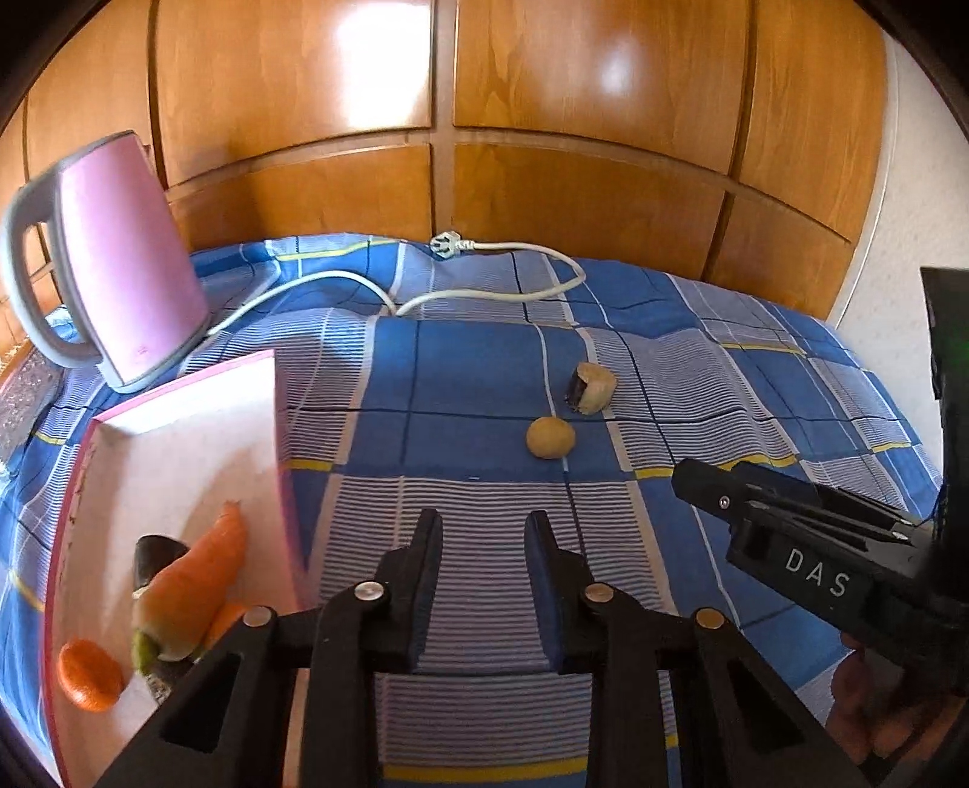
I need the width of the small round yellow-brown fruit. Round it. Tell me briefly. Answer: About 1 inch.
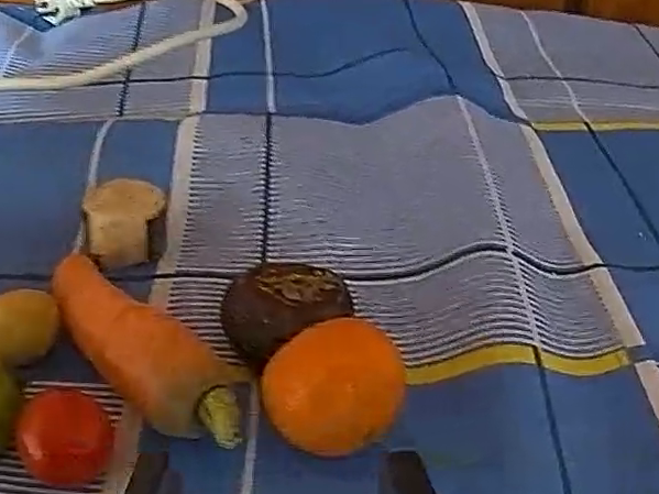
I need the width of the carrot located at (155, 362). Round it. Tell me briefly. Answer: About 1 inch.
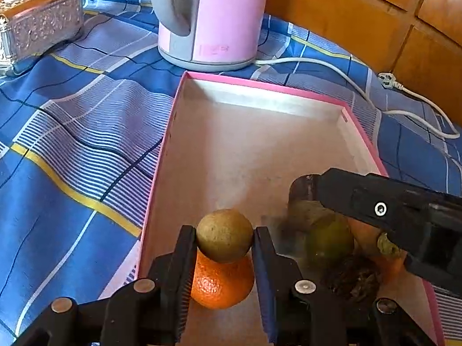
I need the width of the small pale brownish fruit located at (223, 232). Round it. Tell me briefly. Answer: About 1 inch.
